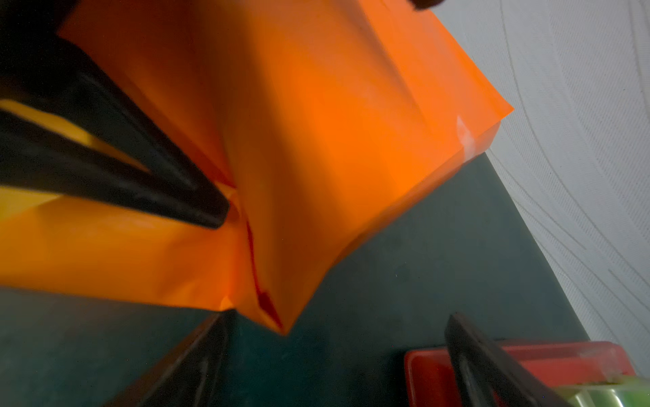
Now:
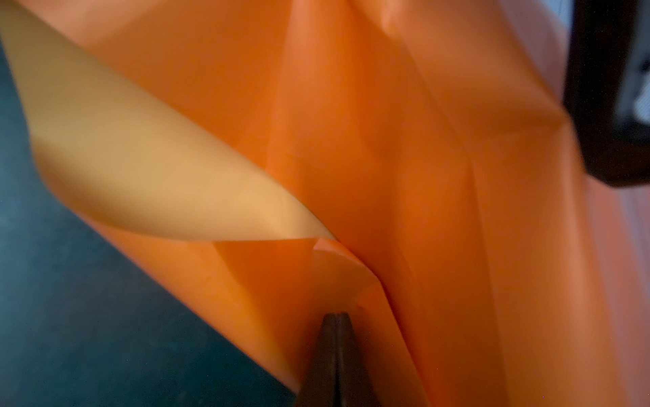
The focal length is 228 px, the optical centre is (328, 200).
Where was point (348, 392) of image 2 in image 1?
moved
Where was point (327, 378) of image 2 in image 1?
moved
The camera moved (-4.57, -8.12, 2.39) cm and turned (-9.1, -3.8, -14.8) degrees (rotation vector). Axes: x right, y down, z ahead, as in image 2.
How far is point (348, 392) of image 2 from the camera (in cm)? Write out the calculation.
Same point in image 1: it moved, so can't triangulate
Estimated depth: about 5.8 cm
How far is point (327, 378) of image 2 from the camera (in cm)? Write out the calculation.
Same point in image 1: it moved, so can't triangulate
Estimated depth: about 6.7 cm
